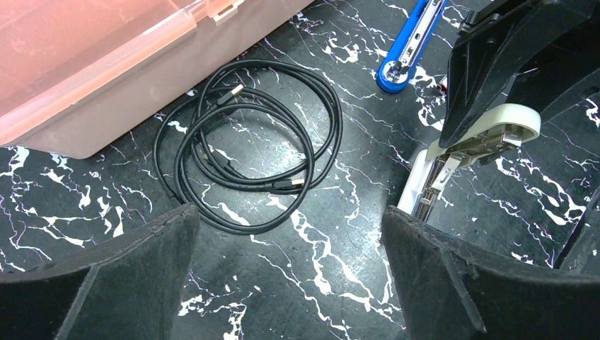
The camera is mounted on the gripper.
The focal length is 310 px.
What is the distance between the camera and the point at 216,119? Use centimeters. 32.5 cm
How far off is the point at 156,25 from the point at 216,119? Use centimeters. 12.3 cm
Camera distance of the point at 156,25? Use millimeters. 211 mm
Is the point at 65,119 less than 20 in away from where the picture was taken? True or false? true
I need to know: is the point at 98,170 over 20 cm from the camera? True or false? true
